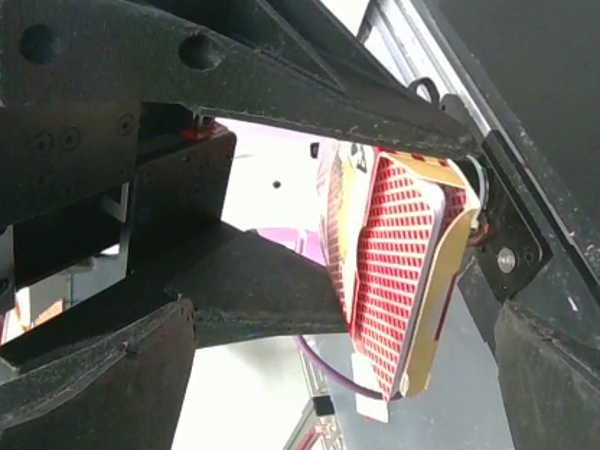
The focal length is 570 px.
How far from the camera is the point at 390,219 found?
15.2cm

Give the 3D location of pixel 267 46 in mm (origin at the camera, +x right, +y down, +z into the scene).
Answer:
(-9, -50, 161)

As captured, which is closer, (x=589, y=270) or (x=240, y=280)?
(x=240, y=280)

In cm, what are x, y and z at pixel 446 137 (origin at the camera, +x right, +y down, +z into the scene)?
(4.0, -2.4, 15.0)

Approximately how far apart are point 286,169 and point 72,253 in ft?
0.841

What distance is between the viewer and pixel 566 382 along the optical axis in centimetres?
9.5

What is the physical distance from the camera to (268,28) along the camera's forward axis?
16.0 centimetres

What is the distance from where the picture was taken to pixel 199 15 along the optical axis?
0.153 m

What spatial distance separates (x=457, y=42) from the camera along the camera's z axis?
1.714 ft

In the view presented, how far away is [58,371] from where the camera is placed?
9.8 centimetres

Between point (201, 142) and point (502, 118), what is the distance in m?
0.342

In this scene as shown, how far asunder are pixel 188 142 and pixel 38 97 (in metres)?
0.077

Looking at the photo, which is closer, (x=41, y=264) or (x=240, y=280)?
(x=41, y=264)

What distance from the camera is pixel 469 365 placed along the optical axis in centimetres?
50.4

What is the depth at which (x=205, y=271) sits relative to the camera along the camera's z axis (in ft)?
0.636

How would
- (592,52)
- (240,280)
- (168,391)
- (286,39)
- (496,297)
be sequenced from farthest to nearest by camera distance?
(496,297) > (592,52) > (240,280) > (286,39) > (168,391)

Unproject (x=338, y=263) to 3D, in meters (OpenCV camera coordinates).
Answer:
(0.013, 0.013, 0.189)

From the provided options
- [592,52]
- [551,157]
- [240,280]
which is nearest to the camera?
[240,280]

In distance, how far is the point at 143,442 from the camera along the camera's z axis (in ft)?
0.374

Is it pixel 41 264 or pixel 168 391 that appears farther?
pixel 41 264

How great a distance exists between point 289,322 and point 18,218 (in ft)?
0.272

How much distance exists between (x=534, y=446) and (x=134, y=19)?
12.0 cm
